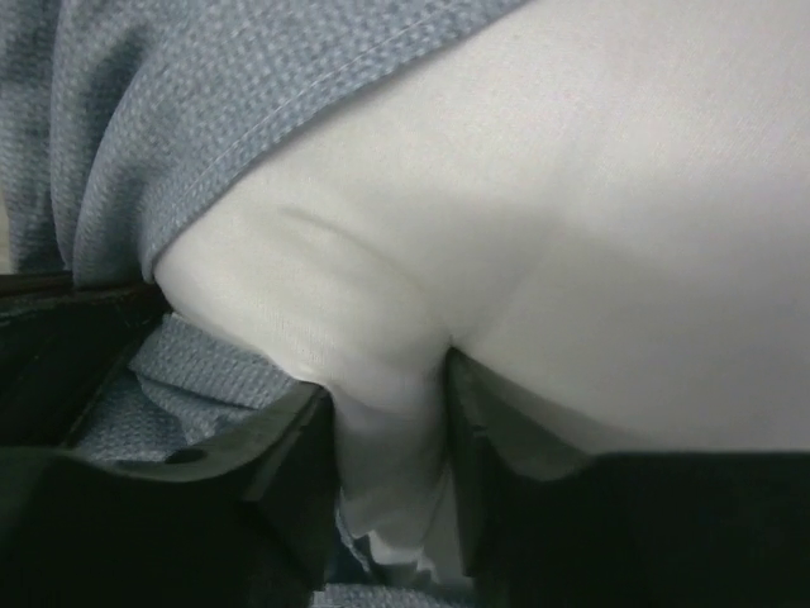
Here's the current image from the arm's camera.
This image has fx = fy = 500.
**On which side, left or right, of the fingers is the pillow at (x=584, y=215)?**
right

